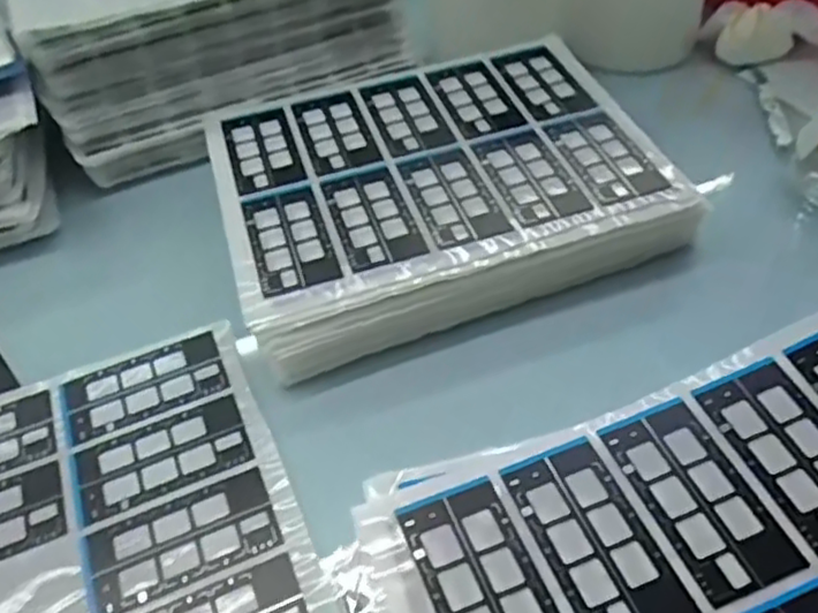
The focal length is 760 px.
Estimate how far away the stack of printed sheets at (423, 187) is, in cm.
50.2
